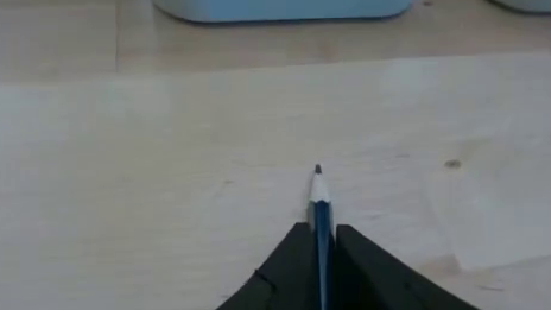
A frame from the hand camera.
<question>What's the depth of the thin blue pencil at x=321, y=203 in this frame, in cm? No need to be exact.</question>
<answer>That's 10 cm.</answer>
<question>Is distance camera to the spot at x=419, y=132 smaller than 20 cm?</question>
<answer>yes</answer>
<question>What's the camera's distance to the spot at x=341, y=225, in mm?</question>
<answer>About 96 mm from the camera.</answer>
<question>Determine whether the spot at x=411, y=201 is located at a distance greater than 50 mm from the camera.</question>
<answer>yes</answer>
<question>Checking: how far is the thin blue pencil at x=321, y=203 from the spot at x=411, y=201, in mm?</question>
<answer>They're about 25 mm apart.</answer>
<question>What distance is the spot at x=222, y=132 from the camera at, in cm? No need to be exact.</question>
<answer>It's 11 cm away.</answer>
